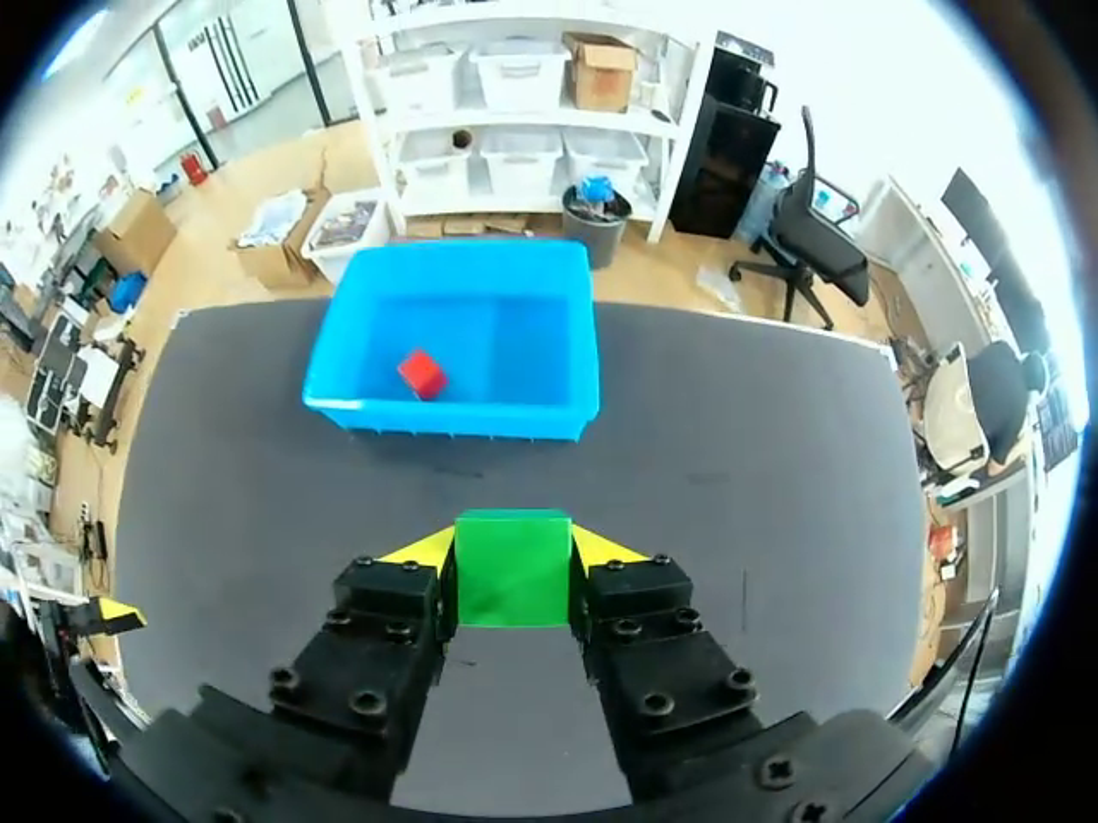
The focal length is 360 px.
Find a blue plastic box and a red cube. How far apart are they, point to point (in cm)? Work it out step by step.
Blue plastic box: pixel (501, 309), depth ≈ 35.5 cm
Red cube: pixel (421, 372), depth ≈ 29.4 cm
Offset across the image ≈ 9.3 cm
Depth offset = 35.5 − 29.4 = 6.1 cm
Distance = √(offset across the image² + depth offset²) = √(9.3² + 6.1²) = 11.1 cm
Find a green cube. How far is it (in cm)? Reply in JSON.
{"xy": [512, 549], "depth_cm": 9.3}
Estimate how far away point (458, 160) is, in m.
1.103
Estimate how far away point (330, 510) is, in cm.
27.6
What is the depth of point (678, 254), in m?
1.368
